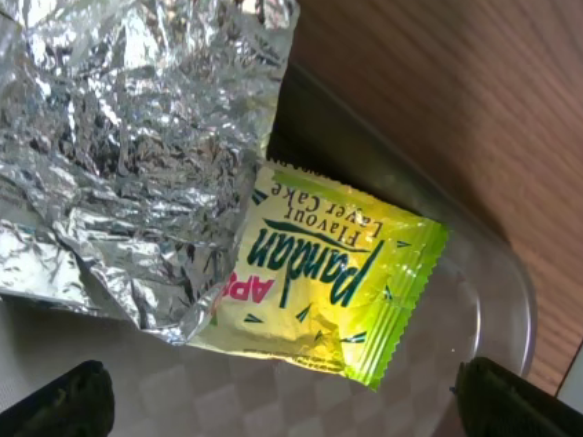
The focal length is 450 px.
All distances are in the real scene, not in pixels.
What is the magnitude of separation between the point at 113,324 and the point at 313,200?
0.061m

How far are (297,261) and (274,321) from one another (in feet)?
0.056

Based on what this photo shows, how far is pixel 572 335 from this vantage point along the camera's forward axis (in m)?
0.212

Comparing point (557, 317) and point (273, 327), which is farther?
point (557, 317)

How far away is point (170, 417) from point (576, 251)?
0.597 ft

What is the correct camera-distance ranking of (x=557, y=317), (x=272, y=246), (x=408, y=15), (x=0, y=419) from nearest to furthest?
1. (x=0, y=419)
2. (x=272, y=246)
3. (x=408, y=15)
4. (x=557, y=317)

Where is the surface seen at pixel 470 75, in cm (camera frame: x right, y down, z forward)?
(6.0, -4.8, 15.2)

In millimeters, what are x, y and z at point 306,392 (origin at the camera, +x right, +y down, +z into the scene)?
(5, 58, 148)

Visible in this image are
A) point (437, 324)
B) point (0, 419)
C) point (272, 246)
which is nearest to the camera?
point (0, 419)

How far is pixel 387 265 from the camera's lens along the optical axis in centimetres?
13.0

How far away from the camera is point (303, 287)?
12.1cm

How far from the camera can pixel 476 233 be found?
16.2 centimetres

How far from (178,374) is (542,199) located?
0.504 feet

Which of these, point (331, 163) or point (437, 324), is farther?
point (437, 324)

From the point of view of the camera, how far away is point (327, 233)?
12.0cm

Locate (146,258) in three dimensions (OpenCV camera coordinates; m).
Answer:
(-0.028, 0.008, 0.086)

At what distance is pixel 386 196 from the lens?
0.143m

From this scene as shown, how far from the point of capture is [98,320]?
0.369 feet

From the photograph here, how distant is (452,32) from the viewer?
0.477 feet

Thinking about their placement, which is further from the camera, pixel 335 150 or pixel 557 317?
pixel 557 317

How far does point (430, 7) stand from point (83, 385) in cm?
13.9

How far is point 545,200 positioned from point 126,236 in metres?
0.167

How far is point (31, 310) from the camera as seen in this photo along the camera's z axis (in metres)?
0.105
